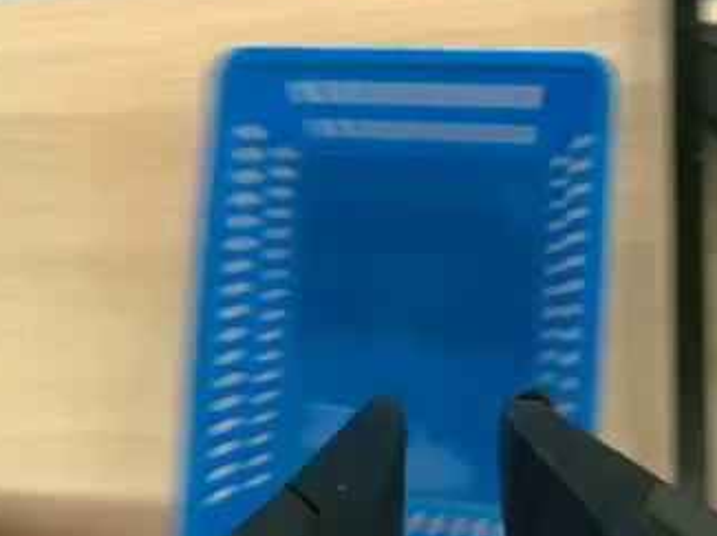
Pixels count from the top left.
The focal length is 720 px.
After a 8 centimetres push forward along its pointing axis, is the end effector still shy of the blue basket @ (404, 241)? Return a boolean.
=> true
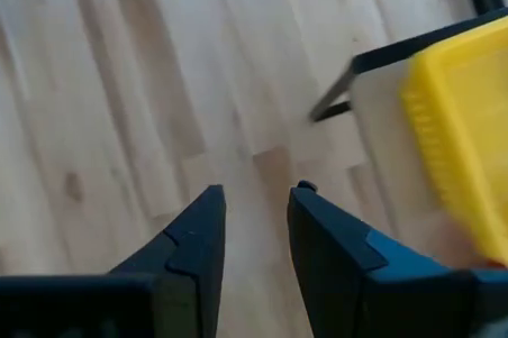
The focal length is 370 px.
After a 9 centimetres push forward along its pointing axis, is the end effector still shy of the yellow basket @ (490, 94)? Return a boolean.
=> true
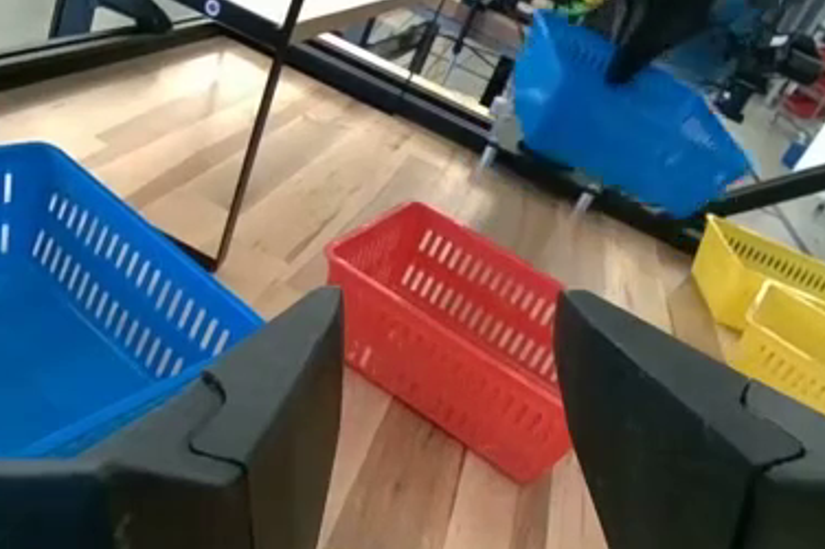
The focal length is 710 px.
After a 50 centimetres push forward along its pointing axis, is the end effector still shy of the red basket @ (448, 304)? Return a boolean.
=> false
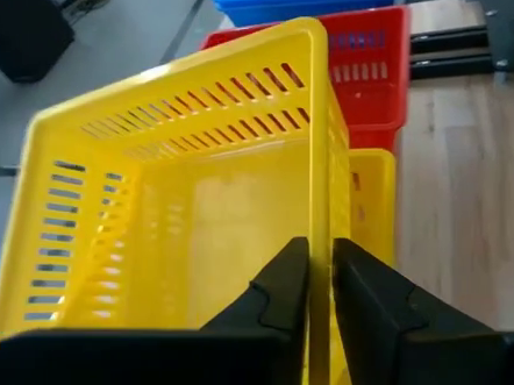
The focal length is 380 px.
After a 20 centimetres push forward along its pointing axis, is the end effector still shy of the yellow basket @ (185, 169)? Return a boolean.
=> false
